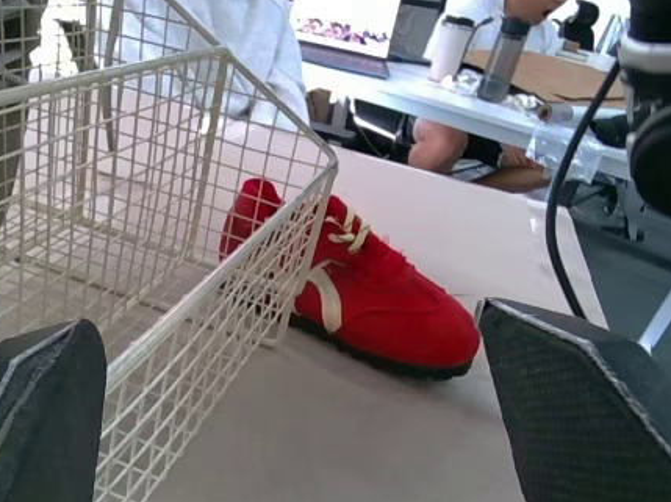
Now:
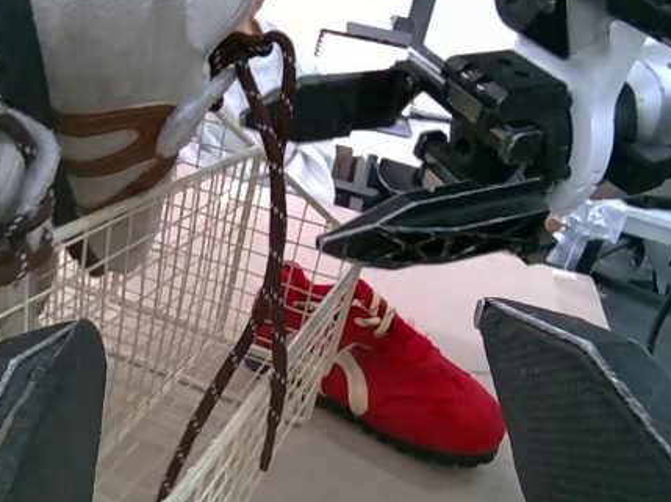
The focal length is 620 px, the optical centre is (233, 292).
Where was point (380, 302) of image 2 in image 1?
[354, 219]
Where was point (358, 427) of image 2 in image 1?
[333, 345]
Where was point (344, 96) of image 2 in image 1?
moved
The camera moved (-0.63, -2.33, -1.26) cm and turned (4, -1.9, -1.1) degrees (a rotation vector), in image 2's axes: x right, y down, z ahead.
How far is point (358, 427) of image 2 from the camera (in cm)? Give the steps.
In image 1: (333, 345)
Lens distortion: small
Corrected for the turn = (333, 345) rotated by (-4, 1.9, 1.1) degrees = (354, 392)
Shift in y = 392 - 427 = -35 px
Pixels from centre = 392 - 292 = 100 px
Depth = (focal length * move down - pixels from centre * move ahead) / shift = (620 * (-2.33) - 100 * (-1.26)) / (-35) = (-1444.6 - (-126)) / (-35) = -1318.6 / (-35) = 37.7 cm
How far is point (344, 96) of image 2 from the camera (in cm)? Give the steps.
In image 1: it moved, so can't triangulate
Estimated depth: about 24.2 cm
